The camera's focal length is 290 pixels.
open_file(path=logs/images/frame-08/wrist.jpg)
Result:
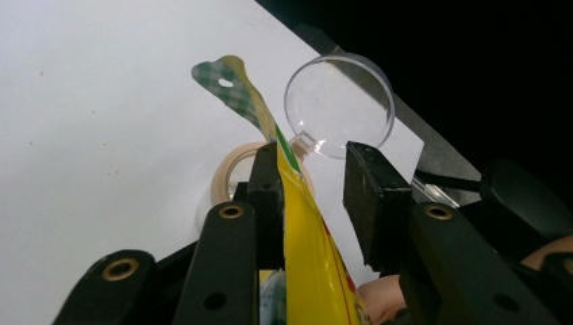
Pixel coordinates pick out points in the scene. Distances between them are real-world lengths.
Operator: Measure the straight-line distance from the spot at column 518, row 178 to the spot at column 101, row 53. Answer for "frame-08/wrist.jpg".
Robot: 52 centimeters
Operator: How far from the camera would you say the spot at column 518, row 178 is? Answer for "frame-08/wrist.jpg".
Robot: 37 centimeters
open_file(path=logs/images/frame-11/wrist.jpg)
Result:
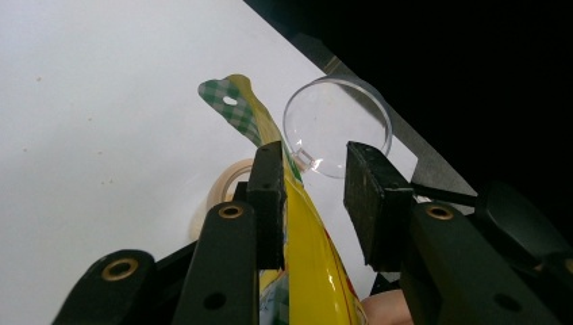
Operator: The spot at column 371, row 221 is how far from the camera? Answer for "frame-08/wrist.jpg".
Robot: 8 centimeters
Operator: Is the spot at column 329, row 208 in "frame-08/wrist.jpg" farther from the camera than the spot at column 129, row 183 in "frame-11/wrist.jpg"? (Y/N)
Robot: Y
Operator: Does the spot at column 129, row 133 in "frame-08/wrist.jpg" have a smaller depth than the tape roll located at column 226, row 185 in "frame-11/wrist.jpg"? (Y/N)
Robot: N
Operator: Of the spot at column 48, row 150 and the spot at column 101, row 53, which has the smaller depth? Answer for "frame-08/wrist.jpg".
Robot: the spot at column 48, row 150
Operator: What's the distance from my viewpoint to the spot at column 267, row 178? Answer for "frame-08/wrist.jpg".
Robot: 9 centimeters
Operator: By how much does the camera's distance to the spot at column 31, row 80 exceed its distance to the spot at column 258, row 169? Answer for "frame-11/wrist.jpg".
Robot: 18 centimeters
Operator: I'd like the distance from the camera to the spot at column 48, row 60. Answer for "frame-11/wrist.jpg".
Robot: 28 centimeters
